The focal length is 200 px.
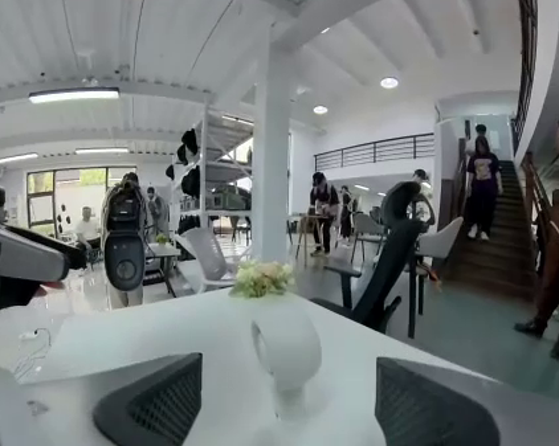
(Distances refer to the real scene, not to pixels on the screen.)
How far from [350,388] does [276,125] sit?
1.87 metres

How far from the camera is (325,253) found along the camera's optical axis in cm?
331.0

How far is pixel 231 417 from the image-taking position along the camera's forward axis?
0.544 ft

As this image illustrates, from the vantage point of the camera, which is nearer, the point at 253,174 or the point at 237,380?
the point at 237,380

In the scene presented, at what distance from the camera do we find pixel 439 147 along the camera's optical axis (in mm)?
2116

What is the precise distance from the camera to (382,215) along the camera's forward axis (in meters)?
0.60

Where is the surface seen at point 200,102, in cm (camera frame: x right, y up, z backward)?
(-114.5, 181.1, -275.7)

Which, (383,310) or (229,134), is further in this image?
(229,134)

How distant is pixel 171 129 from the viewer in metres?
3.98

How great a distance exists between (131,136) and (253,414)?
515.9cm

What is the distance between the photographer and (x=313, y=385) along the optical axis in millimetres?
221

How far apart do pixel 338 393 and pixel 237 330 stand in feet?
0.77

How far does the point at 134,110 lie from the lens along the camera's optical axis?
9.922ft

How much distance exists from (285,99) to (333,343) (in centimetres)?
197.2

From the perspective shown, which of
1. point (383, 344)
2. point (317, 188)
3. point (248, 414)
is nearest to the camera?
point (248, 414)

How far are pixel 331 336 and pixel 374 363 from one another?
0.10 m

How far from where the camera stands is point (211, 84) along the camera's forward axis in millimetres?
2600

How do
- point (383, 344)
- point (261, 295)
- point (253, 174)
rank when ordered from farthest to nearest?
point (253, 174) > point (261, 295) > point (383, 344)

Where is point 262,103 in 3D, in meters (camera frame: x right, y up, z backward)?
(-0.147, 1.059, -1.710)

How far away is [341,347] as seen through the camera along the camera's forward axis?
1.012 feet

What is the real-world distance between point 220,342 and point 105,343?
236 millimetres

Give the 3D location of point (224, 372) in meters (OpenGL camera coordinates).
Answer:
(-0.086, -0.222, -0.244)

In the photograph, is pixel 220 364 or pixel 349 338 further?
pixel 349 338
